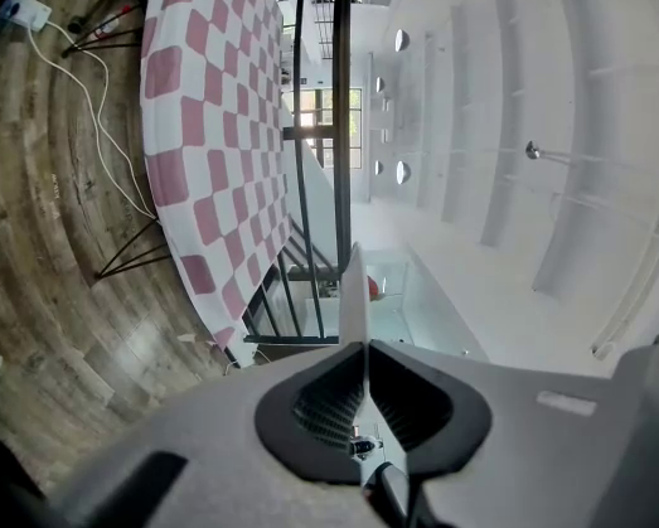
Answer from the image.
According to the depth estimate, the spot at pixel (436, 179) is 4.4 m from the camera.
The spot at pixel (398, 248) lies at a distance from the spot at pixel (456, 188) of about 2.3 m.
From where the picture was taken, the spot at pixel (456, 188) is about 3.8 m away.
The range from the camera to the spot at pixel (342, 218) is 1.0 m.
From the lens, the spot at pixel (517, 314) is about 1.7 m away.
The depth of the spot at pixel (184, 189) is 0.3 m.
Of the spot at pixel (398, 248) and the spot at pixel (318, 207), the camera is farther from the spot at pixel (398, 248).
